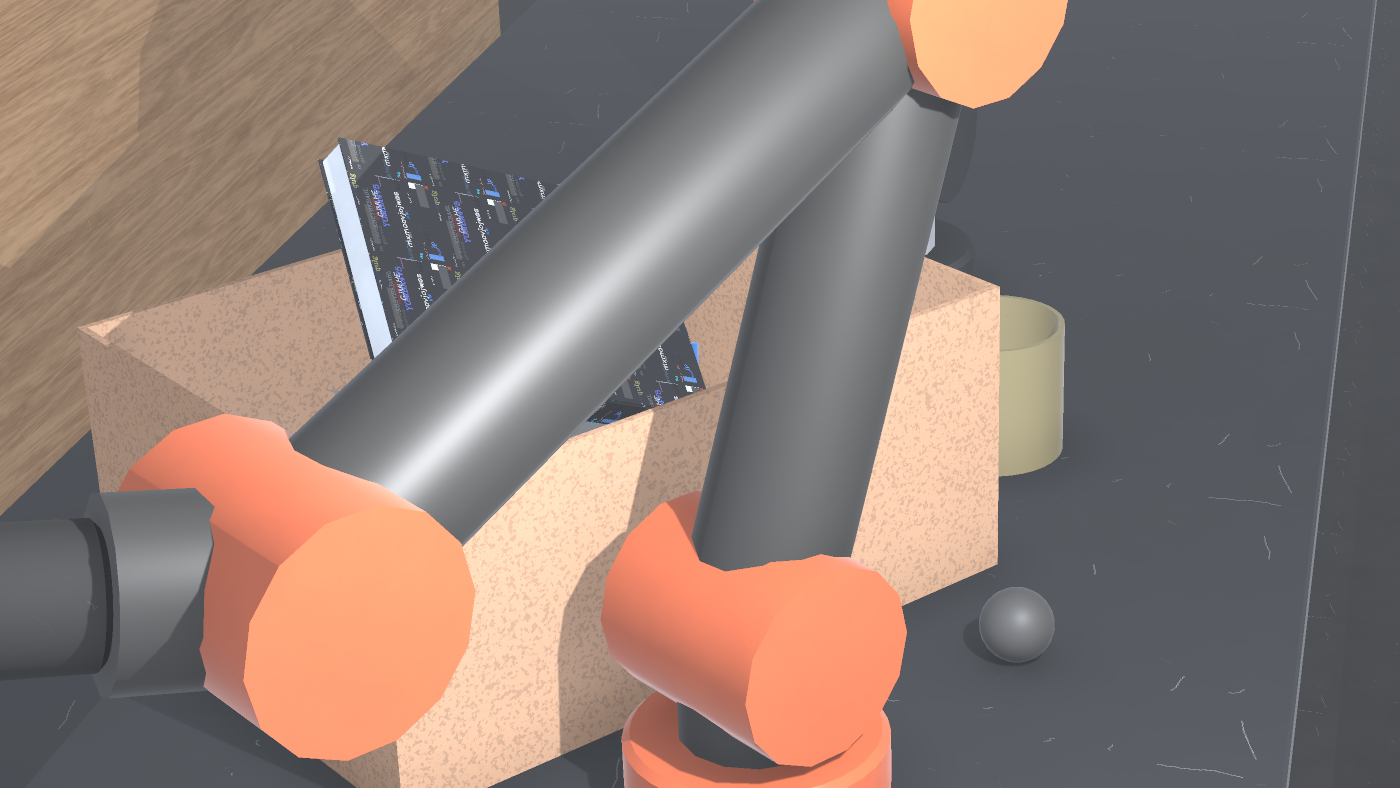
Measured from the camera, the surface at (22, 231) is 1.99 m away.
Measured from the camera, the ball located at (1016, 624) is 1.46 m away.
Measured from the camera, the surface at (850, 173) is 1.26 m away.
Measured from the camera, the surface at (788, 774) is 1.32 m away.
Measured from the camera, the surface at (882, 118) is 1.24 m away.
Measured from the camera, the surface at (923, 596) is 1.55 m away.
A string stretched from the ball located at (1016, 624) to the surface at (882, 118) would measure 0.34 m.
